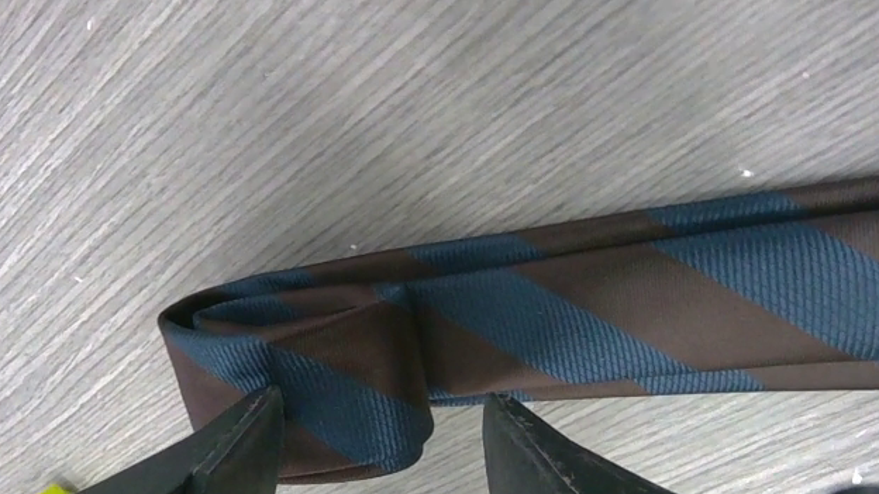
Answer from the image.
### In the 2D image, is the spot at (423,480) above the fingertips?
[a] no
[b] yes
[a] no

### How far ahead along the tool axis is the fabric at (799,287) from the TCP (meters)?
0.009 m.

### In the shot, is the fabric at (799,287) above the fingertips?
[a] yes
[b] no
[a] yes

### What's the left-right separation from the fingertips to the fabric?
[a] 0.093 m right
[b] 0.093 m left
[a] 0.093 m right

